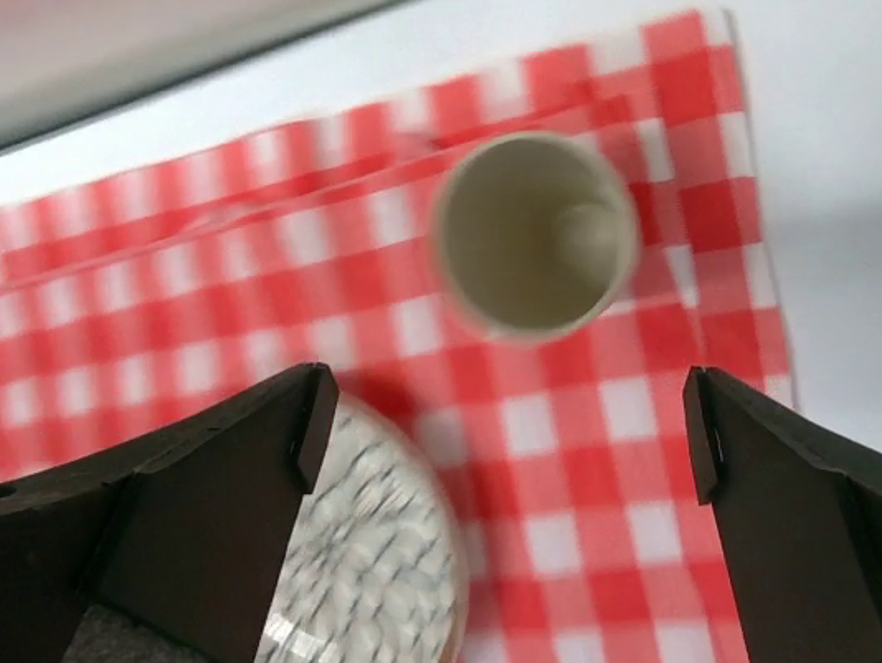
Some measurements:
<question>remaining fingertip advance to the cup? I need it in mm. Digits only.</question>
<answer>150</answer>
<question>How far from the tips of my gripper is the cloth at x=159, y=286? I need it in mm. Digits only.</question>
<answer>368</answer>
